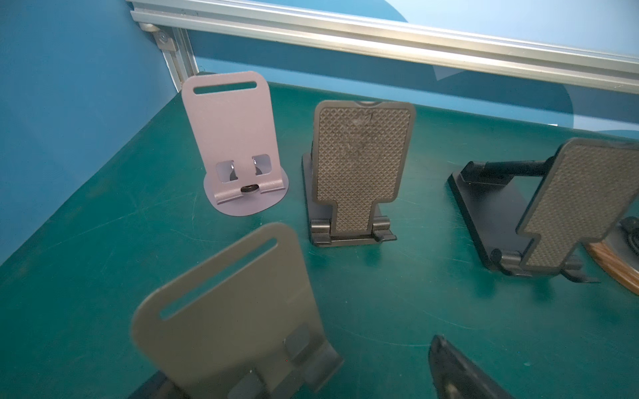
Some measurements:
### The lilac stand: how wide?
I'd say 5.7 centimetres.

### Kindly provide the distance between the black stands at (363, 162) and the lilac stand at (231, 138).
roughly 9.9 centimetres

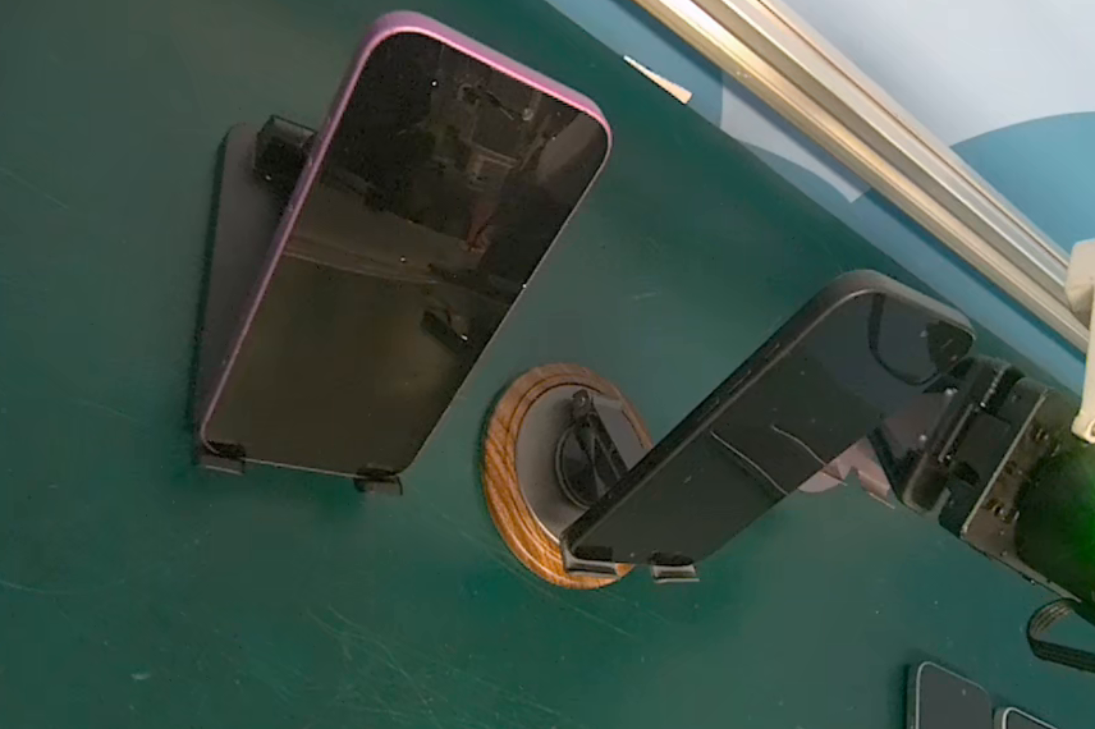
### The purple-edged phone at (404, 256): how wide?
I'd say 7.0 centimetres.

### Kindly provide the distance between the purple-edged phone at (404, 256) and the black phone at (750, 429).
roughly 11.9 centimetres

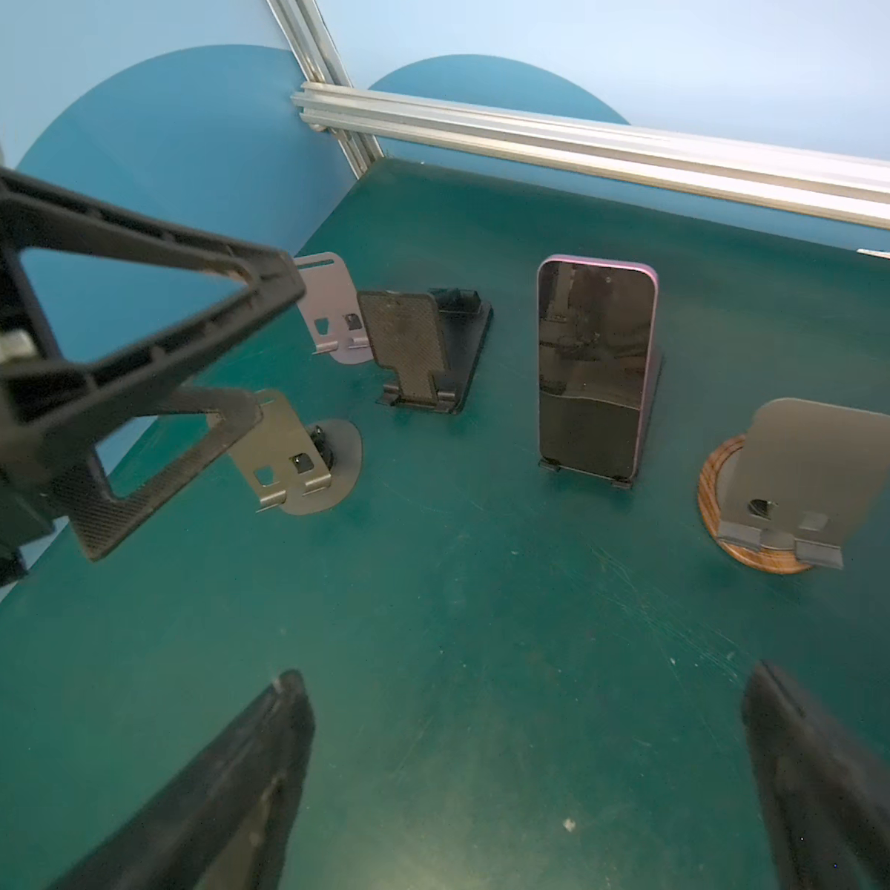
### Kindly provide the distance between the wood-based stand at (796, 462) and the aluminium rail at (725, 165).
roughly 24.4 centimetres

